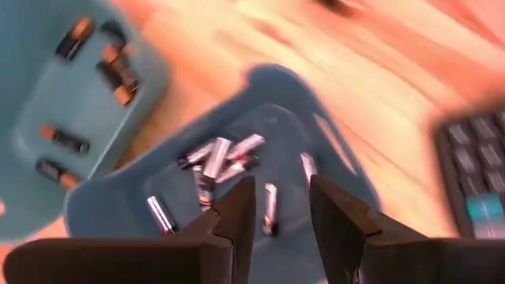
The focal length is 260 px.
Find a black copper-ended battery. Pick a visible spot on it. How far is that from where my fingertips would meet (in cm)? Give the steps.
Where the fingertips would meet: pixel (280, 188), depth ≈ 10.9 cm
Black copper-ended battery: pixel (74, 39), depth ≈ 25.6 cm
Ahead = object depth - fingertip depth = 25.6 - 10.9 = 14.7 cm
Right of the fingertips ≈ -19.2 cm
Down from the fingertips ≈ -12.4 cm
Total distance = √(ahead² + right² + down²) = √(14.7² + (-19.2)² + (-12.4)²) = 27.2 cm
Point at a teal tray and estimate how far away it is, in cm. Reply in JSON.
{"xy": [57, 93], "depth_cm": 26.8}
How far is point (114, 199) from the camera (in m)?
0.23
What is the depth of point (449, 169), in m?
0.21
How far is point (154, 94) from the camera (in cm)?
24.7
